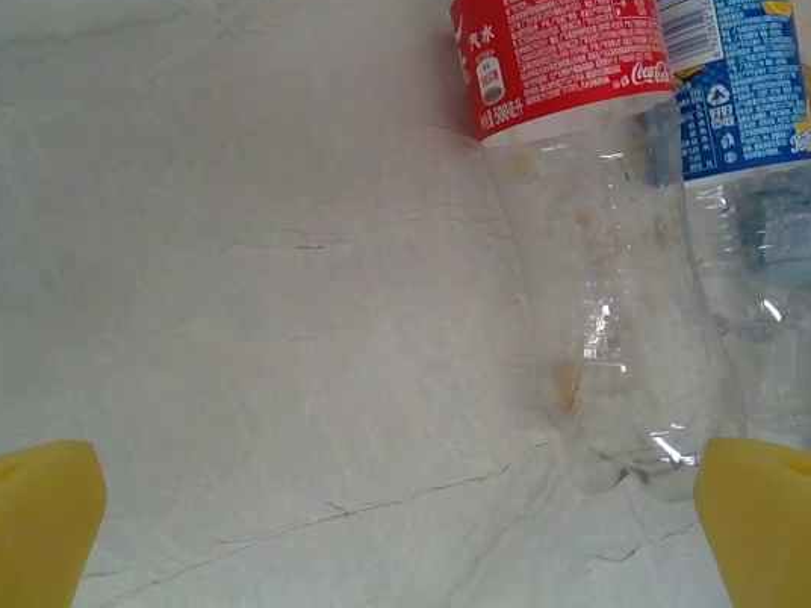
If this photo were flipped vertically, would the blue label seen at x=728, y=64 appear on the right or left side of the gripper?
Right.
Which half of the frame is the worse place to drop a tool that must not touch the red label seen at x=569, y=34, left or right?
Right.
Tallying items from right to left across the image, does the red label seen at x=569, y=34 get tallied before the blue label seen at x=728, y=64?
No.
